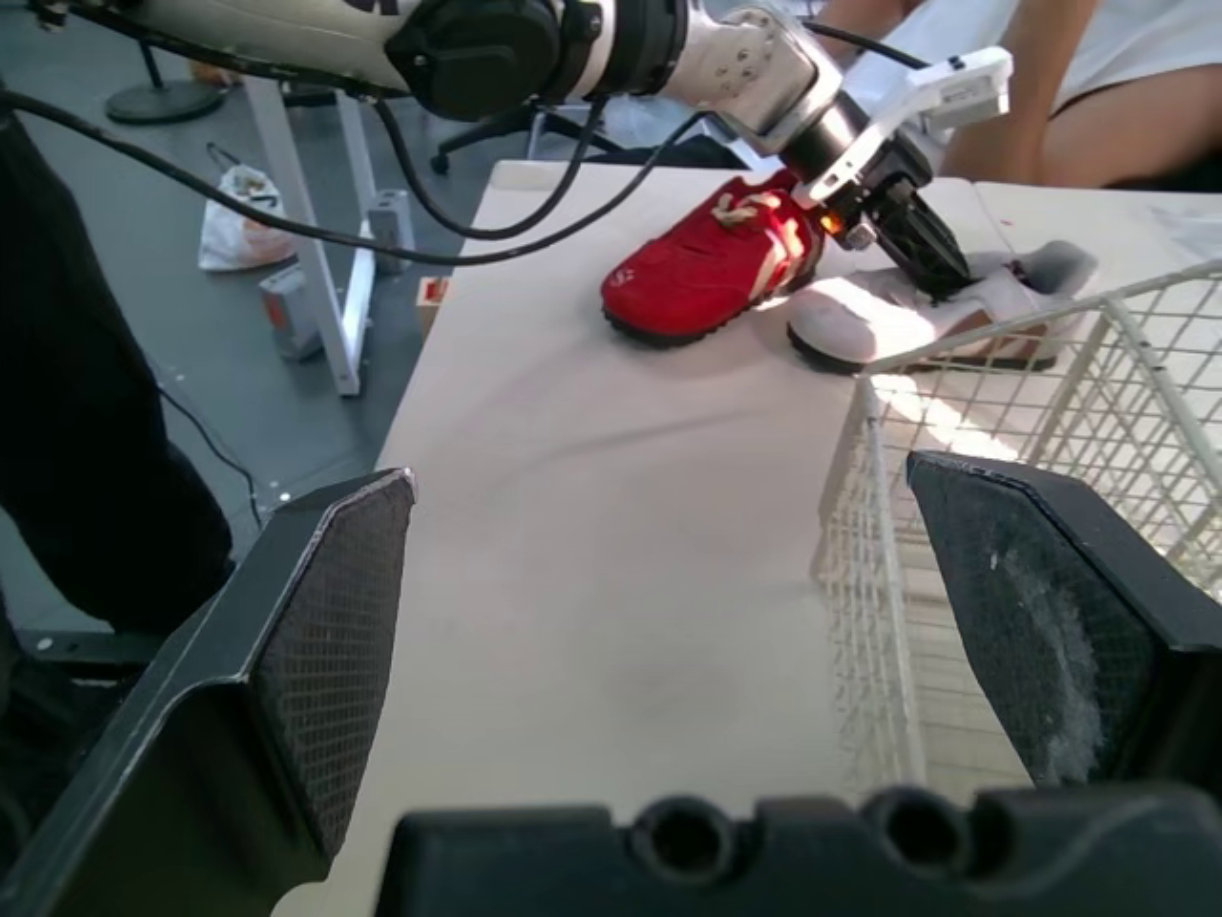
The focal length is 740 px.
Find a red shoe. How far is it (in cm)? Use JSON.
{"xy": [749, 247], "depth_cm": 43.1}
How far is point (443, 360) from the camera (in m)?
0.43
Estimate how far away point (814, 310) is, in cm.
41.4
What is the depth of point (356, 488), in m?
0.09
